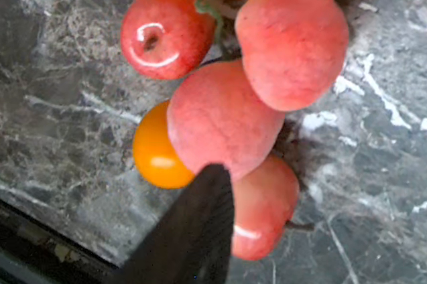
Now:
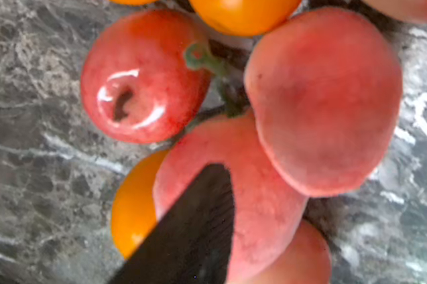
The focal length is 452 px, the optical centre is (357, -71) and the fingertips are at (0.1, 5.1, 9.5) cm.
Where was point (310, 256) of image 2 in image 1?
[282, 181]
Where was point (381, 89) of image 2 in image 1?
[330, 31]
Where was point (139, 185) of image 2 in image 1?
[155, 116]
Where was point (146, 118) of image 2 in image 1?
[165, 59]
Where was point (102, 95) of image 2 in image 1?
[136, 36]
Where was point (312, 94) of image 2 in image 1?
[281, 31]
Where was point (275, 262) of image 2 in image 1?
[253, 172]
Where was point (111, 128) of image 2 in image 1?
[140, 65]
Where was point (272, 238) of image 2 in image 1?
[250, 146]
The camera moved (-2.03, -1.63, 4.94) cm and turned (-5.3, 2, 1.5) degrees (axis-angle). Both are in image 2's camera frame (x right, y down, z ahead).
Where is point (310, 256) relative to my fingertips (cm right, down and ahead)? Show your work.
Same point in image 1: (282, 181)
Lens distortion: small
Without the rotation = (282, 181) rotated by (5.3, -2, -1.5) degrees = (275, 132)
Disparity in y = 132 - 256 = -124 px
Pixels from centre = 132 - (-71) = 203 px
Depth = (focal length * move down - pixels from centre * move ahead) / disparity = (452 * (-1.63) - 203 * 4.94) / (-124) = (-736.76 - 1002.82) / (-124) = -1739.58 / (-124) = 14.0 cm
Right of the camera ~ -1.5 cm
Down from the camera ~ 9.5 cm
Offset = (right, down, depth) - fingertips = (-1.5, 9.5, 14.0) - (0.1, 5.1, 9.5) = (-1.6, 4.4, 4.5) cm
If I closed now, would that point be between the fingertips? no
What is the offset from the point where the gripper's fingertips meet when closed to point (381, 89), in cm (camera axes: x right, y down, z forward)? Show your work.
Same point in image 1: (330, 31)
Lens distortion: small
Without the rotation = (330, 31) rotated by (5.3, -2, -1.5) degrees = (317, -11)
Disparity in y = -11 - 89 = -100 px
Pixels from centre = -11 - (-71) = 60 px
Depth = (focal length * move down - pixels from centre * move ahead) / disparity = (452 * (-1.63) - 60 * 4.94) / (-100) = (-736.76 - 296.4) / (-100) = -1033.16 / (-100) = 10.3 cm
Right of the camera ~ 0.5 cm
Down from the camera ~ 3.4 cm
Offset = (right, down, depth) - fingertips = (0.5, 3.4, 10.3) - (0.1, 5.1, 9.5) = (0.4, -1.7, 0.8) cm
If I closed now, would that point be between the fingertips? maybe
